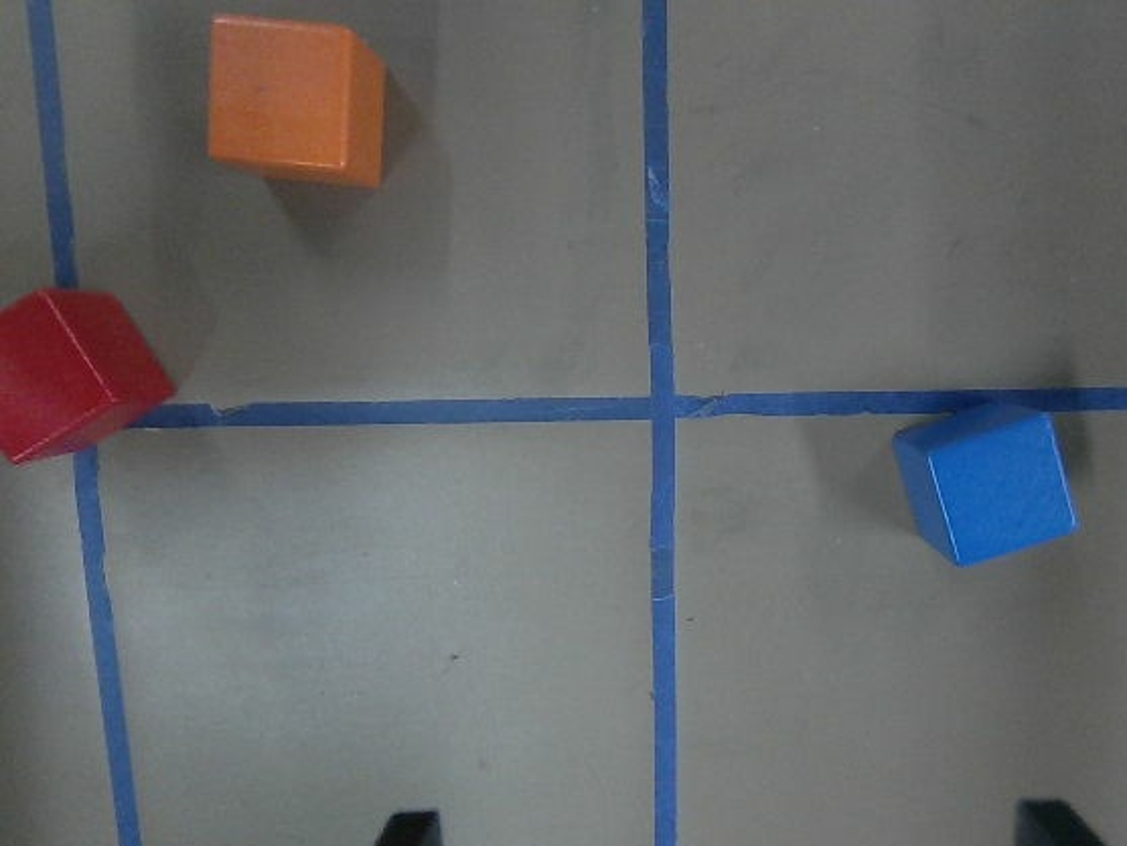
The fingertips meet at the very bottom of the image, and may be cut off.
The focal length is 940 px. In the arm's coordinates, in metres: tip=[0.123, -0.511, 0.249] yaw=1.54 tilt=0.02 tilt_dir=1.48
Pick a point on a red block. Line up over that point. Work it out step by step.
Red block: at (84, 376)
Going straight down, the gripper lands at: (669, 554)
Offset right in the image ≈ -0.215 m
Offset up in the image ≈ 0.082 m
Image right, in the arm's axes = (cos(yaw), sin(yaw)) = (cos(1.54), sin(1.54)) = (0.031, 1.000)
Image up, in the arm's axes = (-sin(yaw), cos(yaw)) = (-1.000, 0.031)
Move = offset right · image right + offset up · image up = -0.215 · (0.031, 1.000) + 0.082 · (-1.000, 0.031) = (-0.089, -0.212) m
Goal = tip + move = (0.123, -0.511) + (-0.089, -0.212) = (0.034, -0.723) m
Distance to move = √((-0.089)² + (-0.212)²) = 0.230 m
Lined up already (within 0.02 m)? 0.230 ≥ 0.02, so no
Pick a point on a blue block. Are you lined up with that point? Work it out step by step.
Blue block: at (984, 477)
Going straight down, the gripper lands at: (669, 554)
Offset right in the image ≈ 0.117 m
Offset up in the image ≈ 0.036 m
Image right, in the arm's axes = (cos(yaw), sin(yaw)) = (cos(1.54), sin(1.54)) = (0.031, 1.000)
Image up, in the arm's axes = (-sin(yaw), cos(yaw)) = (-1.000, 0.031)
Move = offset right · image right + offset up · image up = 0.117 · (0.031, 1.000) + 0.036 · (-1.000, 0.031) = (-0.032, 0.118) m
Goal = tip + move = (0.123, -0.511) + (-0.032, 0.118) = (0.091, -0.393) m
Distance to move = √((-0.032)² + 0.118²) = 0.122 m
Lined up (within 0.02 m)? 0.122 ≥ 0.02, so no
